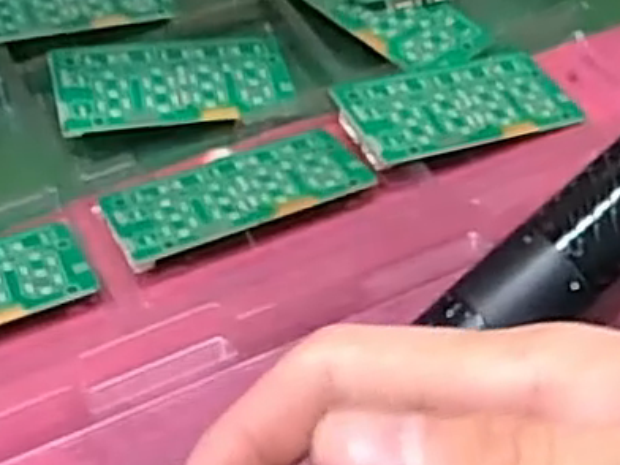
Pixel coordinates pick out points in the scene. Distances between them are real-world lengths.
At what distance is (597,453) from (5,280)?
0.26m

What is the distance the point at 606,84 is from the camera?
0.44 meters

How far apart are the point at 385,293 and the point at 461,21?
0.15m

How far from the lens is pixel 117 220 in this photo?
0.38 meters

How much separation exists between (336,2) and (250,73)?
0.168 feet

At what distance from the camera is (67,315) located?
1.182 feet

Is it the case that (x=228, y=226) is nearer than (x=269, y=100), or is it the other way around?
(x=228, y=226)

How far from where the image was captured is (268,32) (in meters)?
0.46

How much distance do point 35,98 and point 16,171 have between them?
31mm

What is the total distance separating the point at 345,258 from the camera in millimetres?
375

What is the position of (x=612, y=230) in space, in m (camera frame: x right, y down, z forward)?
(0.093, -0.001, 0.323)

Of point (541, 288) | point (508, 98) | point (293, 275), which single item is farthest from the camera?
point (508, 98)

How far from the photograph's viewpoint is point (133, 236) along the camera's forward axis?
371 millimetres

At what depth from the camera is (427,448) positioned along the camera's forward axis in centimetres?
14.9

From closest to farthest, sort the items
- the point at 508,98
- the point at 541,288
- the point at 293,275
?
1. the point at 541,288
2. the point at 293,275
3. the point at 508,98

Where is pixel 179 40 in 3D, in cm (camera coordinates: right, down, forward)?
(-5.5, -8.1, 45.1)

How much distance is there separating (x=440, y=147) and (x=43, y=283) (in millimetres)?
153

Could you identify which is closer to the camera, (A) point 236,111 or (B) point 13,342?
(B) point 13,342

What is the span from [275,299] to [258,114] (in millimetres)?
96

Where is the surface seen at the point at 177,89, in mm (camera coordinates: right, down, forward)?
(-53, -58, 427)

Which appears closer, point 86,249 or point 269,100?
point 86,249

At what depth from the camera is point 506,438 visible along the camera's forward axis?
0.15 metres

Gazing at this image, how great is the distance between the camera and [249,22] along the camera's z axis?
462 millimetres
